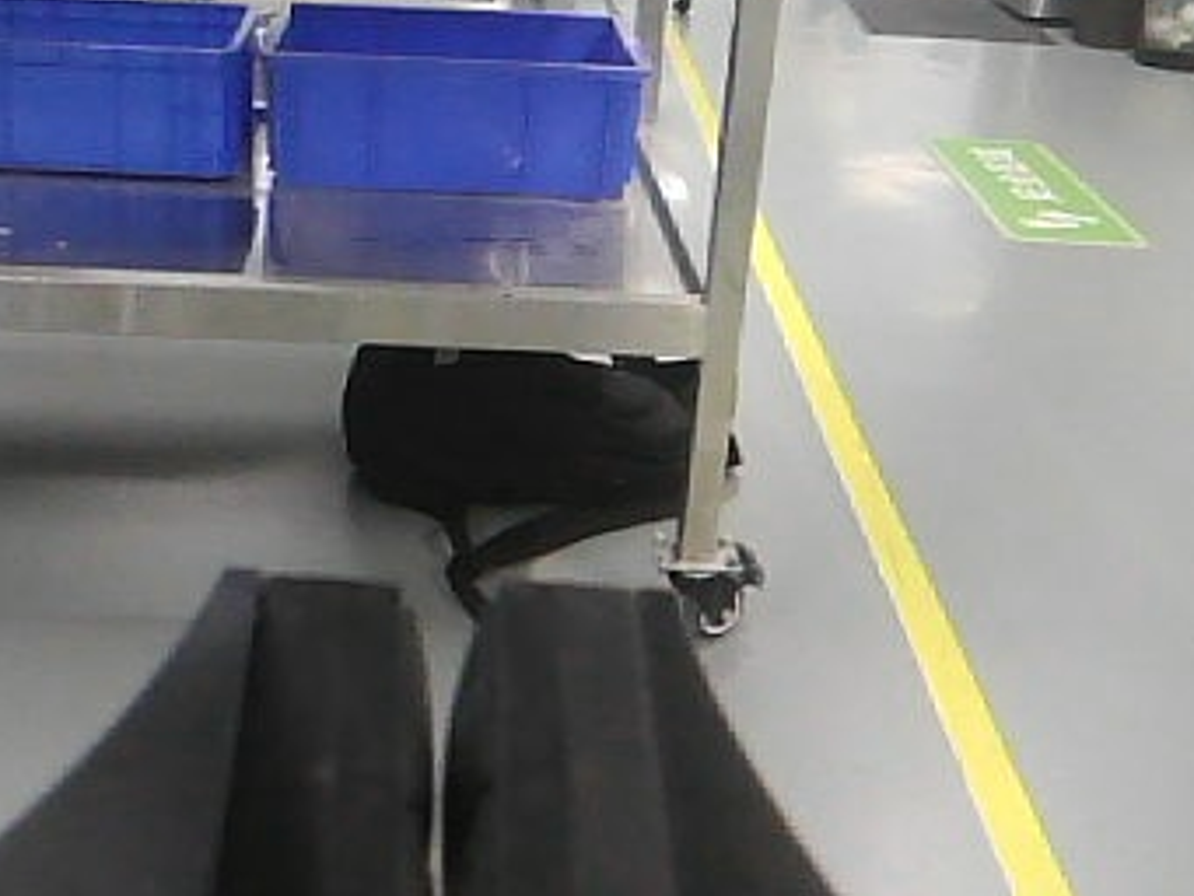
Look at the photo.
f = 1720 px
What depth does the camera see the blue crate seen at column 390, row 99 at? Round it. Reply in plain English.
The blue crate seen at column 390, row 99 appears at a camera distance of 187 centimeters.
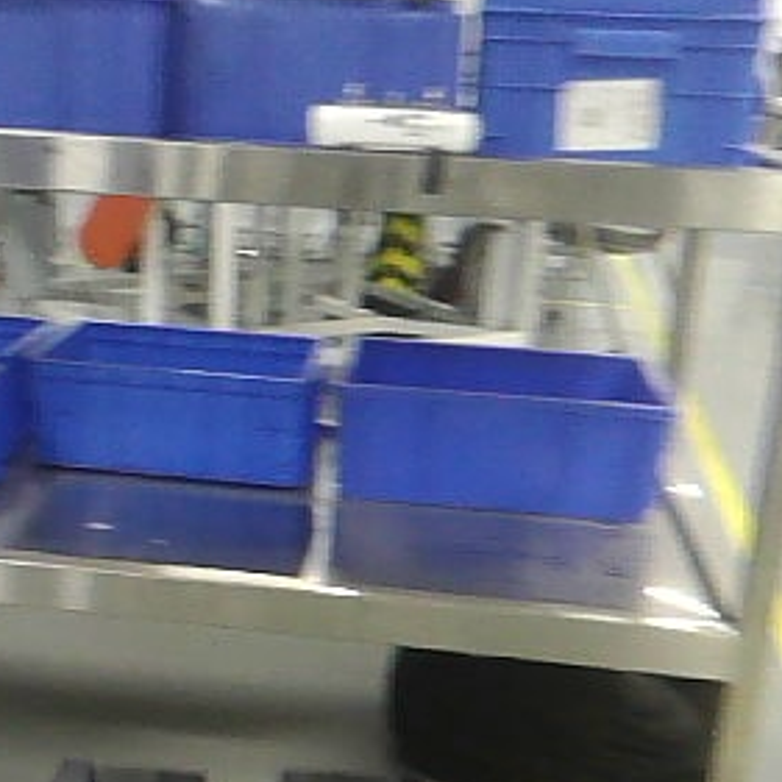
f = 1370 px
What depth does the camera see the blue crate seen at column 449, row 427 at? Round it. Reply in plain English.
The blue crate seen at column 449, row 427 appears at a camera distance of 168 centimeters.
